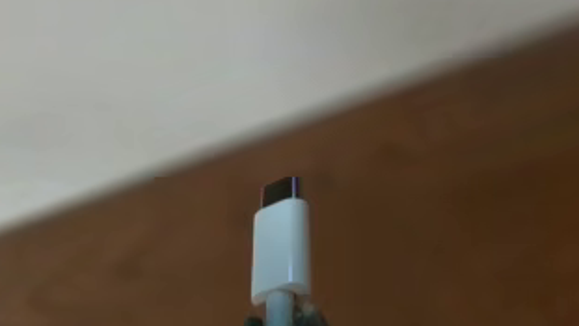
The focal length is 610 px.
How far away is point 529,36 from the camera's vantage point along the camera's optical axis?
626 millimetres

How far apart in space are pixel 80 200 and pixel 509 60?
49.9cm

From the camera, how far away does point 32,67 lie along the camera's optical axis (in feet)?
1.705

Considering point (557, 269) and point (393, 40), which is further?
point (393, 40)

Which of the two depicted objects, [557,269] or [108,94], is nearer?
[557,269]

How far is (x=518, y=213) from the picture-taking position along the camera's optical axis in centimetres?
54.8

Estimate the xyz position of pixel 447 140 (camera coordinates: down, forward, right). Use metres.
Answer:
(-0.022, 0.601, 0.155)

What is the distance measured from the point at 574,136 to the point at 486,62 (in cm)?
11.8

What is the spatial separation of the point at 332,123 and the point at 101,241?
0.289 metres

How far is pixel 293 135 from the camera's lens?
659mm

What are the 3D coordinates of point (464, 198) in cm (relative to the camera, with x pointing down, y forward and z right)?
(3.3, 56.9, 16.2)

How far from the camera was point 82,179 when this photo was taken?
0.669m

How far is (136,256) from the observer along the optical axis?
0.649 metres

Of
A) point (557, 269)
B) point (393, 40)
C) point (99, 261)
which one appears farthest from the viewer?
point (99, 261)

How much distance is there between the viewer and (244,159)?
26.14 inches

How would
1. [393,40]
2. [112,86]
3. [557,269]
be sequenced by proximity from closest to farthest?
1. [557,269]
2. [112,86]
3. [393,40]

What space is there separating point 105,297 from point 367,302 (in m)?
0.281

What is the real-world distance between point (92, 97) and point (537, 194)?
0.421 m

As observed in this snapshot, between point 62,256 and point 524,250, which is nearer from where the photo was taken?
point 524,250

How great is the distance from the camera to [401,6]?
578 mm

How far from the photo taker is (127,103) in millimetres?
589

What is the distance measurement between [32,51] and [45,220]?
0.905 ft

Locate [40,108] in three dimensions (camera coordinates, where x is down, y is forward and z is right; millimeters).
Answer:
(-51, 564, -237)
